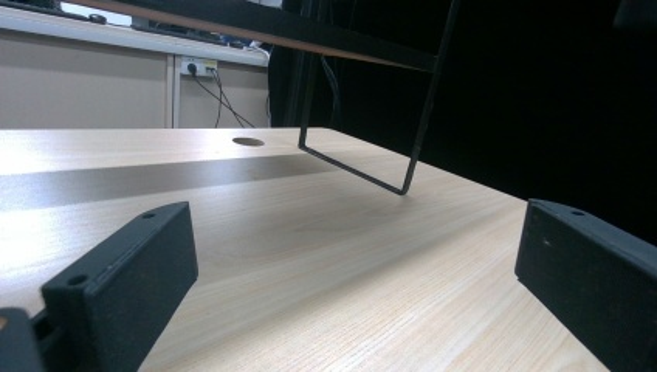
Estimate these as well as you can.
<question>Of the surface at 546,171 and the surface at 484,188, which has the smaller depth? Use a full sentence.</question>
<answer>Between the surface at 546,171 and the surface at 484,188, the lens is nearest to the surface at 484,188.</answer>
<question>So which is further, the surface at 464,141 or the surface at 36,196? Use a full sentence.</question>
<answer>Between the surface at 464,141 and the surface at 36,196, the more distant from the lens is the surface at 464,141.</answer>
<question>Of the surface at 62,220 and the surface at 17,101, is the latter farther from the camera? Return a boolean.</question>
<answer>True</answer>
<question>What is the distance between the surface at 17,101 and the surface at 484,188, measured point to point, in inches? Use a full sentence.</question>
<answer>As the crow flies, the surface at 17,101 to the surface at 484,188 is 62.7 in.</answer>
<question>distance from the surface at 546,171 to the surface at 62,220, in inches? Use a full sentence.</question>
<answer>The 3D distance between the surface at 546,171 and the surface at 62,220 comes to 44.8 in.</answer>
<question>how far away is the surface at 371,28 from the camera in this shot
(Unit: inches) Use a full sentence.</question>
<answer>The surface at 371,28 appears at a camera distance of 54.0 in.</answer>
<question>Calculate the distance from the surface at 36,196 to the surface at 371,28. (Unit: inches) Use a full sentence.</question>
<answer>The straight-line distance between the surface at 36,196 and the surface at 371,28 is 53.2 in.</answer>
